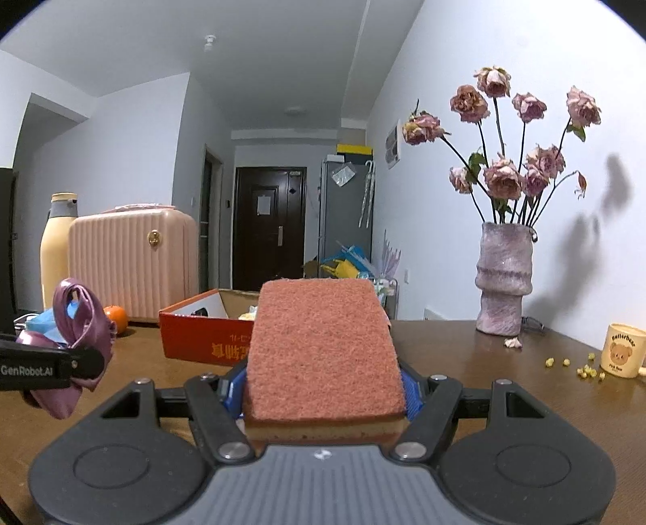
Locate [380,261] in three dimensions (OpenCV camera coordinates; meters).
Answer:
(0.511, -0.274, 2.711)

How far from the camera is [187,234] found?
0.58 metres

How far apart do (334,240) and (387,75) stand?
1.80 m

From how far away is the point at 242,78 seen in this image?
2.56m

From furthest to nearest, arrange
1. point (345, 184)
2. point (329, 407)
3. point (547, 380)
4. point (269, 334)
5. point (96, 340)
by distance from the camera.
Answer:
1. point (345, 184)
2. point (547, 380)
3. point (96, 340)
4. point (269, 334)
5. point (329, 407)

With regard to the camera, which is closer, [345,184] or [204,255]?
[345,184]

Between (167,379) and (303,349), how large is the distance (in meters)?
0.30

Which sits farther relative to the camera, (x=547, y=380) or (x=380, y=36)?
(x=380, y=36)

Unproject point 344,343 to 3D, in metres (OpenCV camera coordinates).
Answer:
(0.009, 0.023, 0.131)

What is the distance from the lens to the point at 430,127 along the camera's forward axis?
416 mm

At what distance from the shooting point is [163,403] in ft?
0.28

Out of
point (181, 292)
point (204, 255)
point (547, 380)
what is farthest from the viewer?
point (204, 255)

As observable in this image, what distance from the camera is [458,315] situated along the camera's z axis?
121.8 cm

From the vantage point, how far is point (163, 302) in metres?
0.53

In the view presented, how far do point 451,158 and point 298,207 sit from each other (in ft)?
12.14

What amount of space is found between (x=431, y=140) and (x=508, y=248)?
270mm

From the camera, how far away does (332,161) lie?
2963 millimetres

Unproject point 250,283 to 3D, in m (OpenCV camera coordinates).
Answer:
(-1.212, -0.136, 4.865)

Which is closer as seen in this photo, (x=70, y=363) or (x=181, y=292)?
(x=70, y=363)

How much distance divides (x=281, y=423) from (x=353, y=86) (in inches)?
131.32

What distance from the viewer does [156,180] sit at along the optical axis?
2434mm

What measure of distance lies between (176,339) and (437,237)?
137.3 centimetres

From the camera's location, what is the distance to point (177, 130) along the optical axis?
7.775ft
